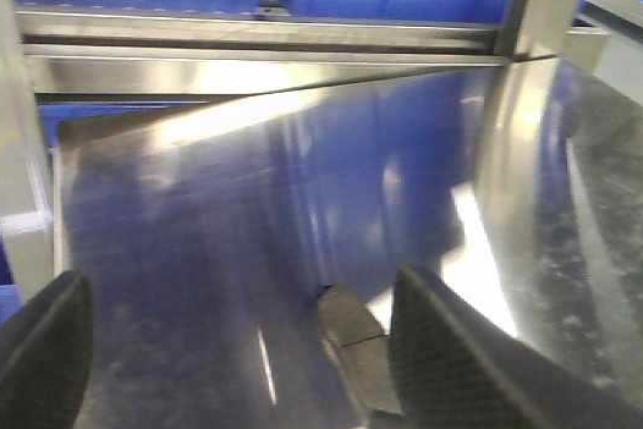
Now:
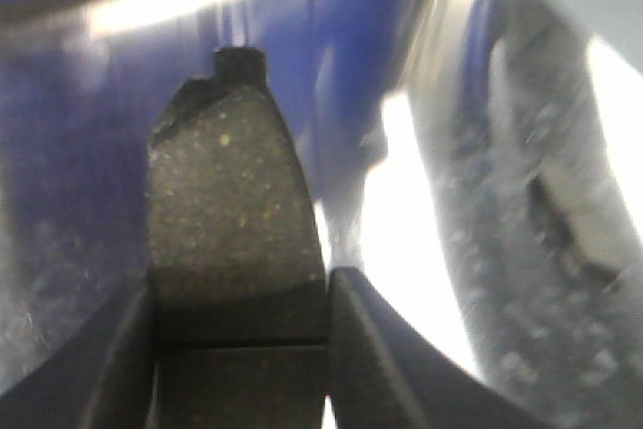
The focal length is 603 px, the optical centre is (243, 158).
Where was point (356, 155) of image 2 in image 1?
[430, 242]
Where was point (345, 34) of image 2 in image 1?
[413, 135]
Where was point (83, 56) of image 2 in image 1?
[160, 160]
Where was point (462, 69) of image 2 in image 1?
[539, 162]
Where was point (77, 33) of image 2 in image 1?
[154, 141]
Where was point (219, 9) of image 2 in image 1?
[287, 118]
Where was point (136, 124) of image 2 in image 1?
[210, 216]
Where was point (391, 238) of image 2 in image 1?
hidden
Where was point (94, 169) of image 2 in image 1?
[169, 257]
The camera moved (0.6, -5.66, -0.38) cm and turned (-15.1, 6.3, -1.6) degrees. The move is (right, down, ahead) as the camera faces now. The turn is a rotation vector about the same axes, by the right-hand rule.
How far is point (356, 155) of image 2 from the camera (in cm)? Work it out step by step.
Same point in image 1: (430, 242)
Lens distortion: small
With the camera's turn undone = (430, 242) rotated by (15.1, -6.3, 1.6) degrees = (359, 86)
Shift in y = 86 - 155 = -69 px
Pixels from centre = 86 - 158 = -72 px
Depth = (focal length * move down - pixels from centre * move ahead) / shift = (603 * (-5.66) - (-72) * (-0.38)) / (-69) = (-3412.98 - 27.36) / (-69) = -3440.34 / (-69) = 49.9 cm
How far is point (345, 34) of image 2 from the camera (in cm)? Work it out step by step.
Same point in image 1: (413, 135)
Lens distortion: small
With the camera's turn undone = (413, 135) rotated by (15.1, -6.3, 1.6) degrees = (352, -23)
Shift in y = -23 - 34 = -57 px
Pixels from centre = -23 - 158 = -181 px
Depth = (focal length * move down - pixels from centre * move ahead) / shift = (603 * (-5.66) - (-181) * (-0.38)) / (-57) = (-3412.98 - 68.78) / (-57) = -3481.76 / (-57) = 61.1 cm
